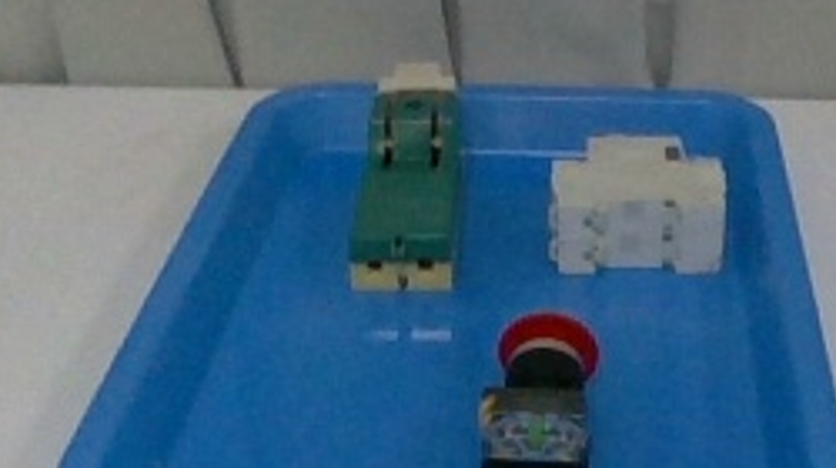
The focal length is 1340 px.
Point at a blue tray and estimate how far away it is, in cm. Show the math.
Location: (265, 419)
Edge pixels: (143, 314), (821, 333)
Apparent span = sqrt((821 - 143)^2 + (333 - 314)^2) = 678 px
True span: about 25.9 cm
Distance from the camera = focal length * true span / apparent span = 1340 * 25.9 / 678 = 51.2 cm
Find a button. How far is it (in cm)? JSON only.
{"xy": [536, 419], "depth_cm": 45.6}
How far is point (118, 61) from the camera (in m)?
0.725
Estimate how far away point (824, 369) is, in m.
0.496
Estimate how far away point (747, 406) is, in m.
0.524
